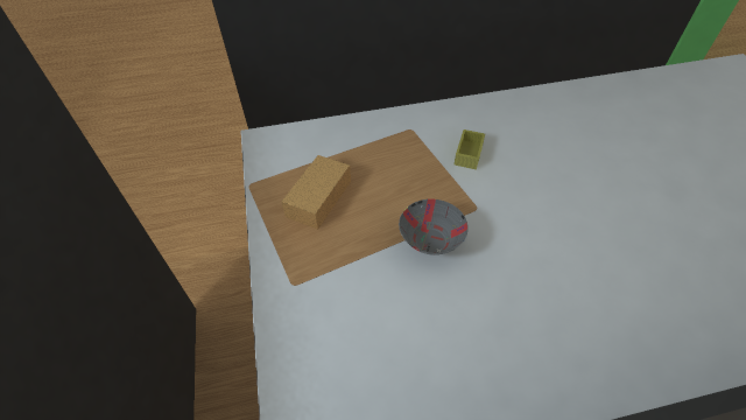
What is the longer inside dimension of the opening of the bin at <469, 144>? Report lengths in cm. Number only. 7.9
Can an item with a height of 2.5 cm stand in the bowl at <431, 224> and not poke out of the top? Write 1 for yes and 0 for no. 1
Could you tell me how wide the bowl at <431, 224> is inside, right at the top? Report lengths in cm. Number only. 13.0
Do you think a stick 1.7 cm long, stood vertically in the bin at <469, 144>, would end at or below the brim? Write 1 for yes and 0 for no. 1
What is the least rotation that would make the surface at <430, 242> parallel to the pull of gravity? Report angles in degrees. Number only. 90
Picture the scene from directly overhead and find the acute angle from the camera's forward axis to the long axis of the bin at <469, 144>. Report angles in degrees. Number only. 19
